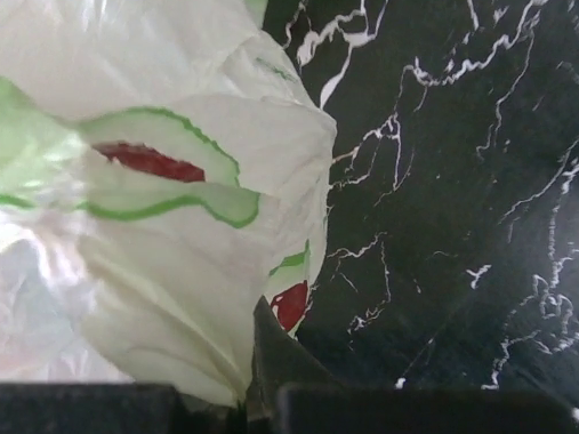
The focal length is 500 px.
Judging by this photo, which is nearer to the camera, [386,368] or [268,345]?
[268,345]

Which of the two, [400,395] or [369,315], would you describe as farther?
[369,315]

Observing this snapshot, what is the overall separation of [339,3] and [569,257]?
174mm

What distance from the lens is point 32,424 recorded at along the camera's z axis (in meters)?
0.030

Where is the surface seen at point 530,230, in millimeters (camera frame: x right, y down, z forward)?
(111, 6, 239)

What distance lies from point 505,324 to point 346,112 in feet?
0.466

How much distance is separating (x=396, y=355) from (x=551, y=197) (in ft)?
0.430

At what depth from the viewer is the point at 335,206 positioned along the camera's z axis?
0.312m

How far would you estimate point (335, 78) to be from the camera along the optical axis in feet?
0.956

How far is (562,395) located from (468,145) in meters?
0.129

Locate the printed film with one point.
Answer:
(139, 173)

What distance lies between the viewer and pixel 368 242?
0.989 feet

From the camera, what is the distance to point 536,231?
0.238 metres

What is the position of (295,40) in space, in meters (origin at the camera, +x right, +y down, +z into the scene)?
(0.003, -0.106, 0.304)

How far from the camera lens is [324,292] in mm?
334

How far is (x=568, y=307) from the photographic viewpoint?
23.6 cm

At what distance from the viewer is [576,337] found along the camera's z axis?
0.236 m

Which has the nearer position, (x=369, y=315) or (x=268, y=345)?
(x=268, y=345)
